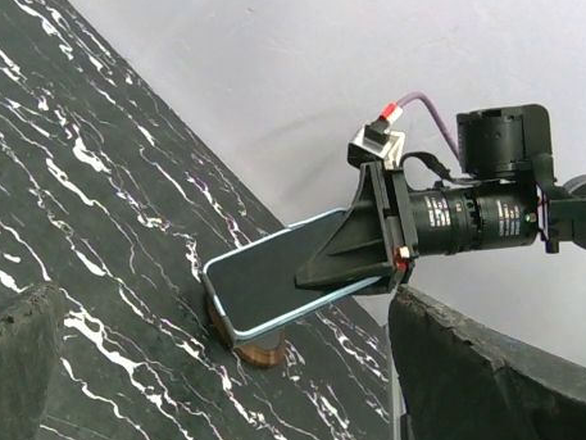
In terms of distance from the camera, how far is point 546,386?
8.2 cm

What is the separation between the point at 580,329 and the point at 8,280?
0.743 metres

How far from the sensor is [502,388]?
0.090m

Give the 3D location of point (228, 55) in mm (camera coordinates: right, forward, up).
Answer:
(-83, 704, 209)

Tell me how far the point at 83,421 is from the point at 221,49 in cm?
51.8

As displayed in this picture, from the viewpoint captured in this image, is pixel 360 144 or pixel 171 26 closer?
pixel 360 144

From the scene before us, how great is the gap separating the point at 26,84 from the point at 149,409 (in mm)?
318

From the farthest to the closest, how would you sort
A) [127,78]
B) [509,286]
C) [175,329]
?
[509,286]
[127,78]
[175,329]

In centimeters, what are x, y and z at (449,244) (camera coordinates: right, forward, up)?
(12.7, 47.2, -2.0)

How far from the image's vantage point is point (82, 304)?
14.35 inches

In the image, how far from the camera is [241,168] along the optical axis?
0.745 m

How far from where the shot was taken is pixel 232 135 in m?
0.734

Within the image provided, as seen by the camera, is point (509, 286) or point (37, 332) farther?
point (509, 286)

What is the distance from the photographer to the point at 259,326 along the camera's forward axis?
0.430 metres

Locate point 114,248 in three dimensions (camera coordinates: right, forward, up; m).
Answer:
(-0.143, 0.431, -0.023)

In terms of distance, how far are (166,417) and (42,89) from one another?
32.7cm

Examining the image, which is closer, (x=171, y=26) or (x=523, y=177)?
(x=523, y=177)

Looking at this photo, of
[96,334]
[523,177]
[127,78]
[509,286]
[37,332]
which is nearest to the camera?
[37,332]

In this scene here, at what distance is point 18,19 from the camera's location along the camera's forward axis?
1.789ft

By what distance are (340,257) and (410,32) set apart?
0.349 meters

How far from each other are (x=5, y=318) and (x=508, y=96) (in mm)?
679

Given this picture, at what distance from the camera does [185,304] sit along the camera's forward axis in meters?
0.457

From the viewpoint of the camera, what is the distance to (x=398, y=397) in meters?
0.674
